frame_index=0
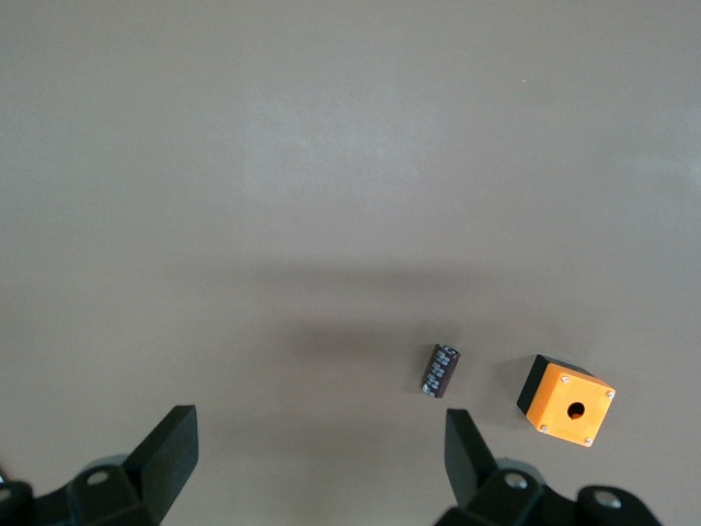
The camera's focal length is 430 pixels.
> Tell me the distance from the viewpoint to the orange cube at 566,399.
~49.7 cm
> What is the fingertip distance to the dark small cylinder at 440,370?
~38.8 cm
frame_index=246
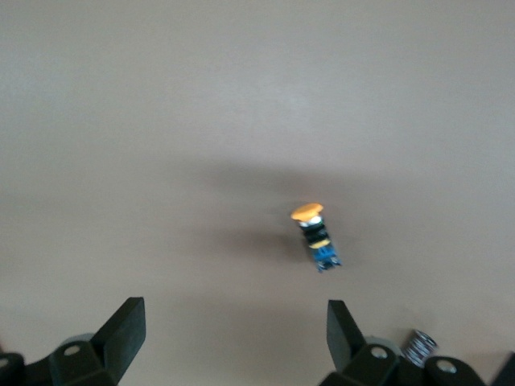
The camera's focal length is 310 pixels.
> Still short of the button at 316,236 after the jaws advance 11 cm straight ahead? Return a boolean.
true
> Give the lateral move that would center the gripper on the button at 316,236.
right 8.2 cm
